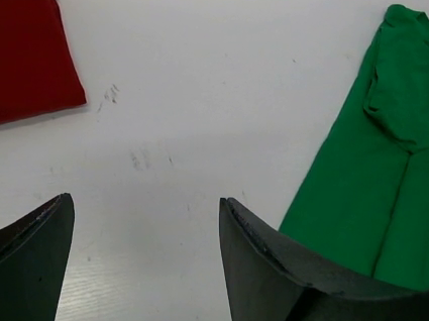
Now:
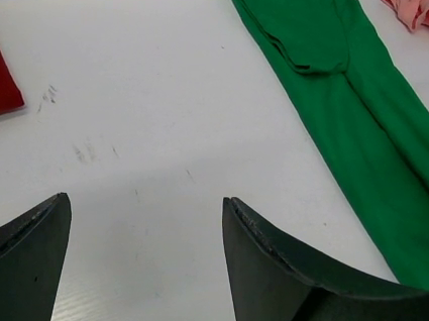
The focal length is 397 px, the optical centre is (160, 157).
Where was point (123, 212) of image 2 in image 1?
[173, 228]
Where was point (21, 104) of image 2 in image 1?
[83, 101]
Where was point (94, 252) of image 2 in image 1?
[139, 266]
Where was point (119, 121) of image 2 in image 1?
[179, 130]
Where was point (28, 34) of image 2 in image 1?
[96, 27]
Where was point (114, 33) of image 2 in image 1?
[184, 34]
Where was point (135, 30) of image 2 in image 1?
[206, 33]
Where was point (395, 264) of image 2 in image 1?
out of view
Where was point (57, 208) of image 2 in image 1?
on the gripper
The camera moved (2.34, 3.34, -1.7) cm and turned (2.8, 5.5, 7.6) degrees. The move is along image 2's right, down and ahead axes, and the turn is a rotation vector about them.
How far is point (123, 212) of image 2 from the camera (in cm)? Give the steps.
In image 1: (173, 228)
Lens distortion: small
Corrected for the turn = (173, 228) rotated by (-2.8, -5.5, -7.6) degrees = (146, 248)
Disparity in y = 248 − 212 = 36 px
Pixels from centre = 248 − 157 = 91 px
Depth = (focal length × move down − pixels from centre × move ahead) ÷ disparity = (397 × 3.34 − 91 × (-1.7)) ÷ 36 = (1325.98 − (-154.7)) ÷ 36 = 1480.68 ÷ 36 = 41.1 cm
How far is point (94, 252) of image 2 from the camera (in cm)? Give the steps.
In image 1: (139, 266)
Lens distortion: small
Corrected for the turn = (139, 266) rotated by (-2.8, -5.5, -7.6) degrees = (116, 293)
Disparity in y = 293 − 252 = 41 px
Pixels from centre = 293 − 157 = 136 px
Depth = (focal length × move down − pixels from centre × move ahead) ÷ disparity = (397 × 3.34 − 136 × (-1.7)) ÷ 41 = (1325.98 − (-231.2)) ÷ 41 = 1557.18 ÷ 41 = 38.0 cm
